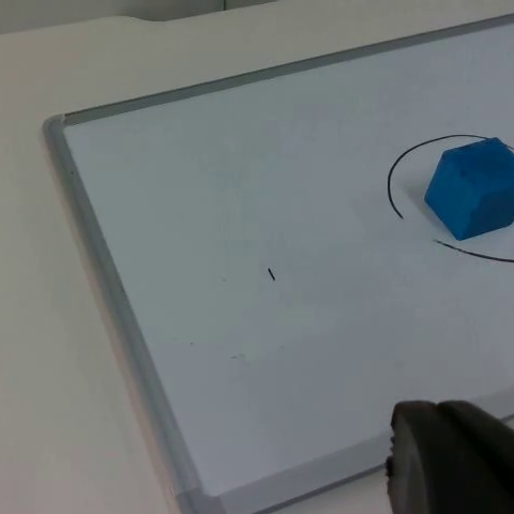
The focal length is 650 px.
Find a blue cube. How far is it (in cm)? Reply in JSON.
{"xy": [473, 186], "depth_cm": 47.5}
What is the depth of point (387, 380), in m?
0.427
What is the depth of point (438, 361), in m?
0.435
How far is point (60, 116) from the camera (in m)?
0.610
